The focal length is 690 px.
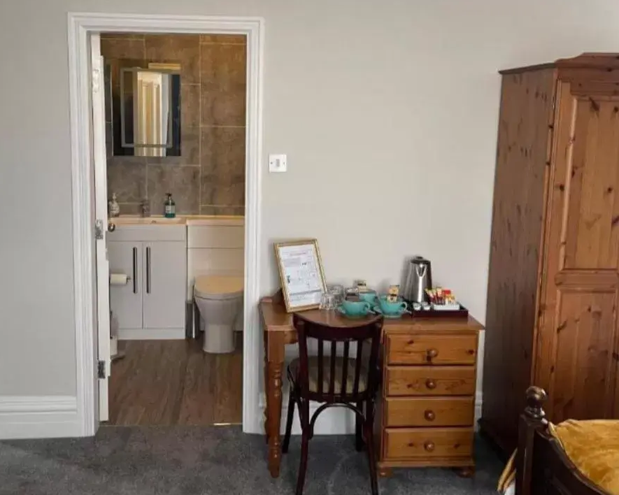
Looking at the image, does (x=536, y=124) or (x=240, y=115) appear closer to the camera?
(x=536, y=124)

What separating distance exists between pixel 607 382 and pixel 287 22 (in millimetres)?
2188

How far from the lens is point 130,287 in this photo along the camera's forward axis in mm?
4756

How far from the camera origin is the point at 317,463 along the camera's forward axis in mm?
3277

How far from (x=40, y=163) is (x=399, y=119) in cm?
173

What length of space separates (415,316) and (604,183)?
3.21 feet

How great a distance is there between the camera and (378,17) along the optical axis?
3.26m

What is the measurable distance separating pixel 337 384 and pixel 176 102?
8.96ft

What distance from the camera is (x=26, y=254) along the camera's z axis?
10.6 feet

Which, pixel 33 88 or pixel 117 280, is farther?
pixel 117 280

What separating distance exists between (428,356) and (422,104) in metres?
1.21

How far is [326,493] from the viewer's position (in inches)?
119

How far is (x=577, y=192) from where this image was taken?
297 centimetres

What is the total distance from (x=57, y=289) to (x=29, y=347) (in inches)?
12.7

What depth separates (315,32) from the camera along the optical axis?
324cm

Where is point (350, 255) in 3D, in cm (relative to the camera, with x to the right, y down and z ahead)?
(20, 4, 345)

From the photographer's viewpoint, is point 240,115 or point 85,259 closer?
point 85,259

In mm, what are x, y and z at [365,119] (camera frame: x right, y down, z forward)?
(269, -619, 3350)

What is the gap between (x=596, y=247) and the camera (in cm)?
304

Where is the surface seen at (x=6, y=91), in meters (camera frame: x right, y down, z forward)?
(-1.40, -0.72, 3.07)

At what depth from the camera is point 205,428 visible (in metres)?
3.57
